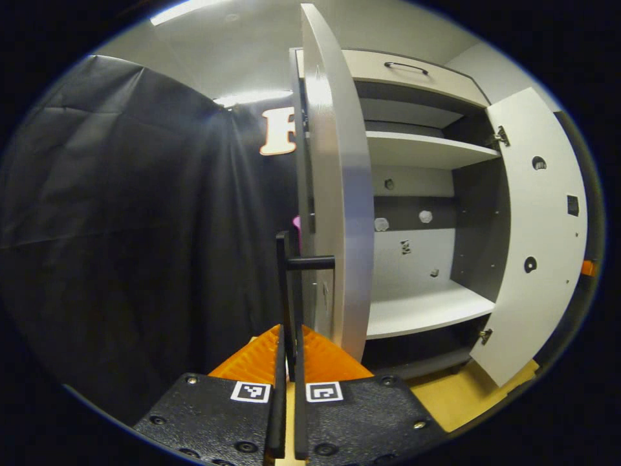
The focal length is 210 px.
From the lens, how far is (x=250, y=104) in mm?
955

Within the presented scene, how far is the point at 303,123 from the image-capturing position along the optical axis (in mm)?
312

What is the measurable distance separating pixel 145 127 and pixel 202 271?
663 millimetres

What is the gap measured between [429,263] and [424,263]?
2.3cm

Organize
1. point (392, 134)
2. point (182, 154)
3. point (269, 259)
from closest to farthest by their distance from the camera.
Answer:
point (392, 134) < point (182, 154) < point (269, 259)

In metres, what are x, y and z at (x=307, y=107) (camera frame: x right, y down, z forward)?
(0.000, -0.240, 0.289)

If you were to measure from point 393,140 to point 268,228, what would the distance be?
30.65 inches

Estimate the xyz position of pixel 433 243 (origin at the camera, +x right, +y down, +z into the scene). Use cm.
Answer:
(42.5, 3.7, 62.2)

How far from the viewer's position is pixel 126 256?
14.89 inches

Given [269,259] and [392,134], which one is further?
[269,259]

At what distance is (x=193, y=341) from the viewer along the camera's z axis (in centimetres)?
59.3

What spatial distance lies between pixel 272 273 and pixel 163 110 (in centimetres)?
94.4

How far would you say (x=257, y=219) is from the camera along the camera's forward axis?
0.978 metres

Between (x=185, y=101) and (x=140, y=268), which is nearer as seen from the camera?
(x=140, y=268)

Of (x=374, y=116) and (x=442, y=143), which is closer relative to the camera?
(x=442, y=143)

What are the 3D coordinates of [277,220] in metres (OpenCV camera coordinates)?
(-0.161, -0.070, 0.991)

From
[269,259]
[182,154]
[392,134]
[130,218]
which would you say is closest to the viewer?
[392,134]

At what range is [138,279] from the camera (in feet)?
1.336

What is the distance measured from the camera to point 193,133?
2.173 ft

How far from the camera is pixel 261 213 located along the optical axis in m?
0.990

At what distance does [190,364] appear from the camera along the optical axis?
529mm

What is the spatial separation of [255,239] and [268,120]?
2.381 ft

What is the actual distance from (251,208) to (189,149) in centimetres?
43.9
